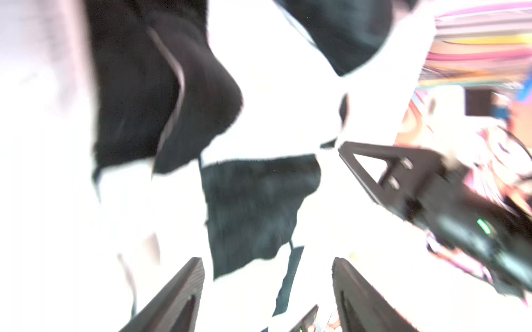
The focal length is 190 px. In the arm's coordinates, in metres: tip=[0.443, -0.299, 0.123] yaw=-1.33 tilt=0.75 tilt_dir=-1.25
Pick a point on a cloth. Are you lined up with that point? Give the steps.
Cloth: at (258, 207)
Where the gripper would land if lowered straight down: (193, 194)
Offset right in the picture ≈ 0.064 m
Offset up in the picture ≈ -0.040 m
Picture right, in the arm's axes = (cos(yaw), sin(yaw)) = (cos(-1.33), sin(-1.33)) = (0.238, -0.971)
Picture up, in the arm's axes = (-sin(yaw), cos(yaw)) = (0.971, 0.238)
Move = offset right · picture right + offset up · picture up = 0.064 · (0.238, -0.971) + (-0.040) · (0.971, 0.238) = (-0.024, -0.072) m
Target = tip + move = (0.443, -0.299) + (-0.024, -0.072) = (0.419, -0.371) m
Distance to move = √((-0.024)² + (-0.072)²) = 0.076 m
Lined up (within 0.02 m)? 0.076 ≥ 0.02, so no
